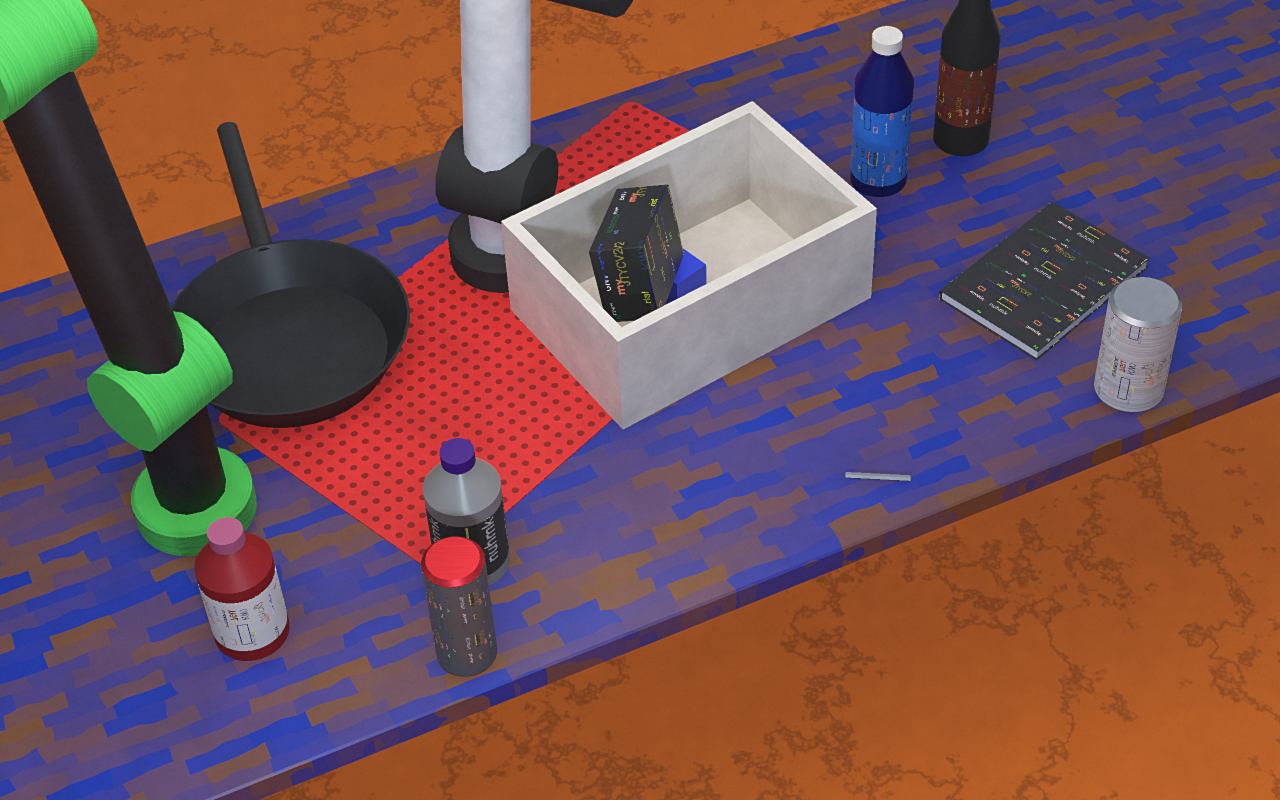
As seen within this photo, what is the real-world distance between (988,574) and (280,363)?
3.257ft

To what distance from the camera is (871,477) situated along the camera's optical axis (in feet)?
6.600

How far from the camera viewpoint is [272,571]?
1850 millimetres

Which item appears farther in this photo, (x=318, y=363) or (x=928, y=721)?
(x=928, y=721)

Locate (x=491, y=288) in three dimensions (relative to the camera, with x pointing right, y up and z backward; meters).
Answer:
(-0.149, 0.112, -2.188)

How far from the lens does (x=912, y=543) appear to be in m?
2.726

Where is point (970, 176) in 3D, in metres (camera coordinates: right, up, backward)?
(0.348, 0.236, -2.294)

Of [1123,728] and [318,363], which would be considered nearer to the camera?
[318,363]

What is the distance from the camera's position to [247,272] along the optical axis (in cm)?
219.0

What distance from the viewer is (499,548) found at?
1.922 meters

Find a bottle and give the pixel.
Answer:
(468, 504)

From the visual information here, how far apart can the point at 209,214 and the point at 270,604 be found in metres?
1.431

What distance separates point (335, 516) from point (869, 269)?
0.575m

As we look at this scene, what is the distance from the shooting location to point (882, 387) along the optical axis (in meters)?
2.093

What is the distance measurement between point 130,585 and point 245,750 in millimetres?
219

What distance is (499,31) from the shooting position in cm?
201.2

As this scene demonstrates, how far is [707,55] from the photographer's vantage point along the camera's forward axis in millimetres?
3398

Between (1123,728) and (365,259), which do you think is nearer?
(365,259)
